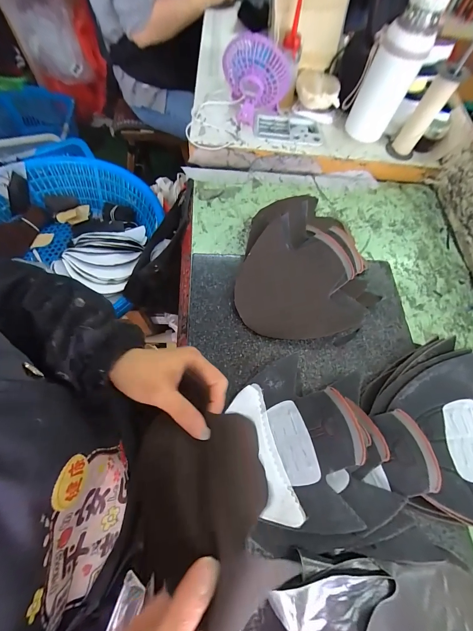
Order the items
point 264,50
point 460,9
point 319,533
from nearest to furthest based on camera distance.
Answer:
point 319,533, point 264,50, point 460,9

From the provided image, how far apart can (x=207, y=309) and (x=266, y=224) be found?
0.546 feet

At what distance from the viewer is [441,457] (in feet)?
1.00

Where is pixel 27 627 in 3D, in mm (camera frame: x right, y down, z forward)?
(-144, 214, 183)

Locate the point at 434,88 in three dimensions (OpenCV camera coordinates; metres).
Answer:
(0.353, -0.403, 0.475)

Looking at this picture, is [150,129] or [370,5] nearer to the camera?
[370,5]

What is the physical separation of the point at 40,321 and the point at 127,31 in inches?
32.80

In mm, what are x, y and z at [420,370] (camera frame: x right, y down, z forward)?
(234, 70, 339)

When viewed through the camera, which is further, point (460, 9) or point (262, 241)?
point (460, 9)

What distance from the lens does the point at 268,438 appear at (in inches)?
12.71

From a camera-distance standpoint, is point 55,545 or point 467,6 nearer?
point 55,545

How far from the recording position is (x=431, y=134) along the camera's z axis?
1.785ft

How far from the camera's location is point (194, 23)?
74.4 cm

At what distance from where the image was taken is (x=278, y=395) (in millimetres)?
339

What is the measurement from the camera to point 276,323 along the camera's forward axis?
38.7 cm

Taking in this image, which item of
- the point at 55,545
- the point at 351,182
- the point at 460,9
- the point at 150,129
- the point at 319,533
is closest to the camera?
the point at 55,545

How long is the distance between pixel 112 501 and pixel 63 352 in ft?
0.53

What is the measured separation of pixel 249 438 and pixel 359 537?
0.578 feet

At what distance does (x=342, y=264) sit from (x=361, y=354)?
5.30 inches

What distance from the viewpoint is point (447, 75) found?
45.1 centimetres

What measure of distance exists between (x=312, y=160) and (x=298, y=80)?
0.18m

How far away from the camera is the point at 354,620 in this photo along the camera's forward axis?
255mm

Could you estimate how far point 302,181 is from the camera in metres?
0.56
